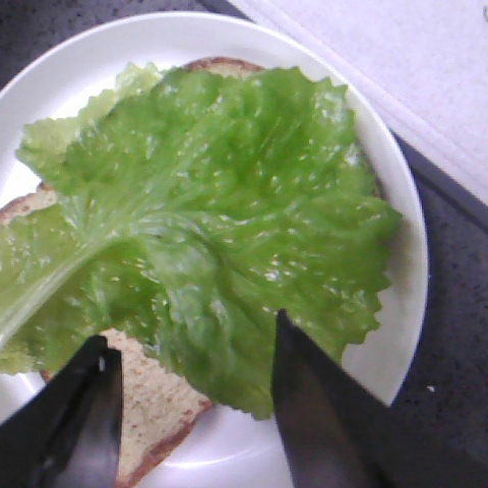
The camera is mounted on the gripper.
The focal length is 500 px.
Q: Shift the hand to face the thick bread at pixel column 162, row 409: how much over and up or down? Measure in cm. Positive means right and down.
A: [-1.1, 5.0]
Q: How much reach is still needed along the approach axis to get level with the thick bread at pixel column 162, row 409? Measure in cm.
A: 4.6
